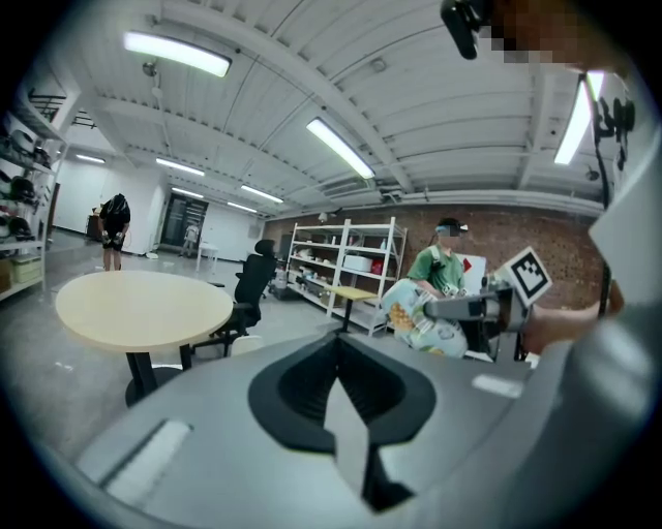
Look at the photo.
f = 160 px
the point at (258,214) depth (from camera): 5.9 meters
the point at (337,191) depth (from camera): 3.2 meters
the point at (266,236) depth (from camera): 6.4 meters
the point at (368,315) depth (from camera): 2.8 meters
